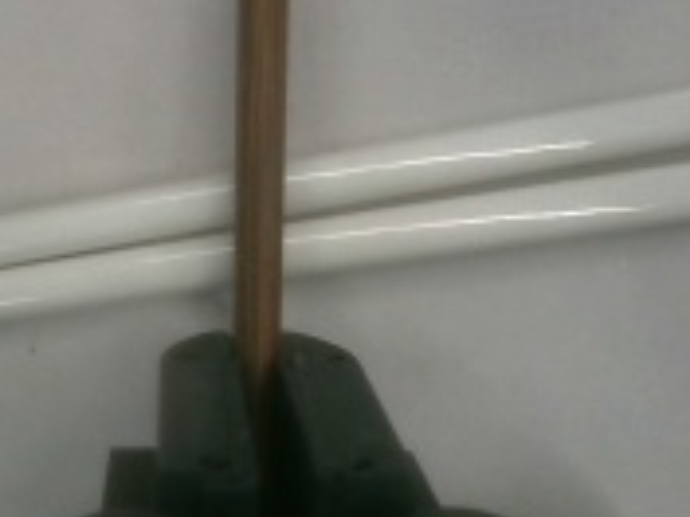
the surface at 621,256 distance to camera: 0.121 m.
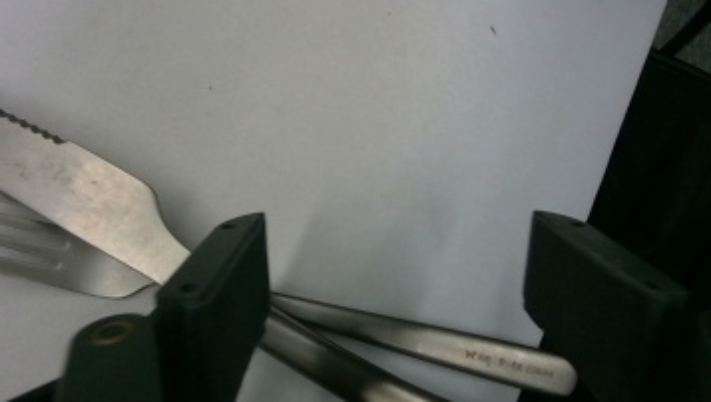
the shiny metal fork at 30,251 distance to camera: 0.125 m.
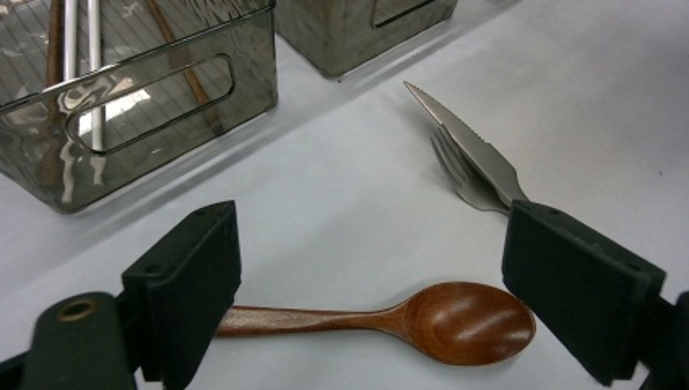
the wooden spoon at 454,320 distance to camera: 0.181 m.
